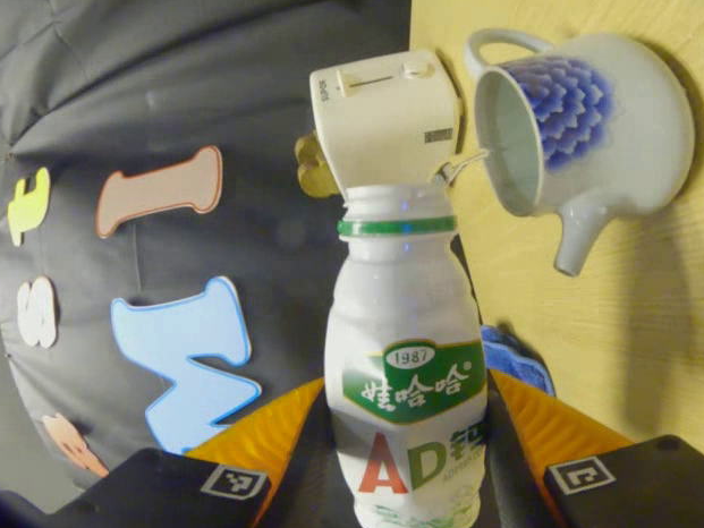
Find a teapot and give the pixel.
(x=587, y=125)
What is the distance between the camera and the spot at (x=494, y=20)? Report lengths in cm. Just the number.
19.0
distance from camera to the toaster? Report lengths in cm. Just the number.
34.1
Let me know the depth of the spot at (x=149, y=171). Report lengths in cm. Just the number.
63.5
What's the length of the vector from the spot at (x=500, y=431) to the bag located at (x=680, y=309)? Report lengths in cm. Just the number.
Not in this picture
